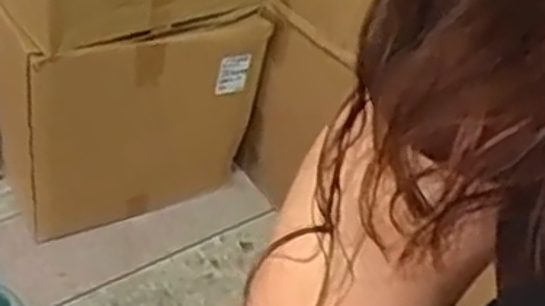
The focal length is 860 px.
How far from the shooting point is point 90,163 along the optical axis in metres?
1.553

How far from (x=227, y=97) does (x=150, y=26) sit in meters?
0.230

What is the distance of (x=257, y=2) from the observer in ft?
5.222

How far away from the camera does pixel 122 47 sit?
1438mm

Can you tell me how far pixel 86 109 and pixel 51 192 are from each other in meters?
0.204

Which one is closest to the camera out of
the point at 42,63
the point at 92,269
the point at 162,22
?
the point at 42,63

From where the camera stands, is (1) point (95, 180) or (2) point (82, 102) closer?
(2) point (82, 102)

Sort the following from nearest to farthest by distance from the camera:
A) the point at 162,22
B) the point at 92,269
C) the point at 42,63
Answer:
the point at 42,63, the point at 162,22, the point at 92,269

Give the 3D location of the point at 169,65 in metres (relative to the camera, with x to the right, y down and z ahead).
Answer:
(-0.182, -0.153, 1.506)

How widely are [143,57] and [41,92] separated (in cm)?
19.1

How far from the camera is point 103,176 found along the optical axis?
1604 millimetres

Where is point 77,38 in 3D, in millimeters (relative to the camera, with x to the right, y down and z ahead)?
(-316, -187, 1377)

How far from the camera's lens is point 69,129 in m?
1.455

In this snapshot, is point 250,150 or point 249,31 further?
point 250,150

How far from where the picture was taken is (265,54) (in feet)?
5.365

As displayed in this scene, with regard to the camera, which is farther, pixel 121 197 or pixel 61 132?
pixel 121 197

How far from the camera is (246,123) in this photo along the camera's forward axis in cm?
172.2

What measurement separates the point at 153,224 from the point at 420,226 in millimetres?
1558

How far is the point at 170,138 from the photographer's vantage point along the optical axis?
5.353ft

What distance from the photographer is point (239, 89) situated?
164.7 cm

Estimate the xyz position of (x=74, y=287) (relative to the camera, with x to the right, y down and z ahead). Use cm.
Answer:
(-37.6, 25.7, 159.2)

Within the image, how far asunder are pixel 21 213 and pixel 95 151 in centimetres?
28.9

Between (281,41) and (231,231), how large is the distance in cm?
39.7
